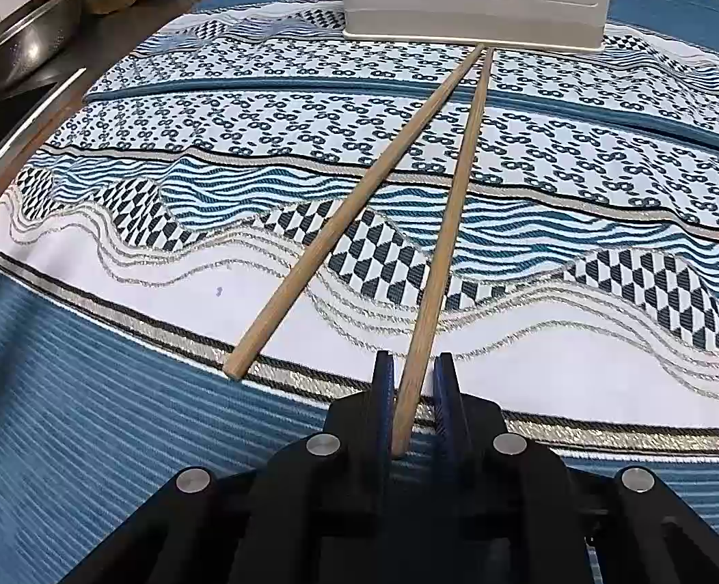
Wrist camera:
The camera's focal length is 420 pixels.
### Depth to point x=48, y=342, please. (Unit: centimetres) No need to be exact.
16

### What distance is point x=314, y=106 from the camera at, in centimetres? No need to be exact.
22

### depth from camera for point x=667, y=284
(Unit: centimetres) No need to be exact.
13

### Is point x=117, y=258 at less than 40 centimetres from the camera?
Yes.

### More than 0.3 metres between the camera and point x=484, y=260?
No.

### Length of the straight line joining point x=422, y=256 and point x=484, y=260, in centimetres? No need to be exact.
2

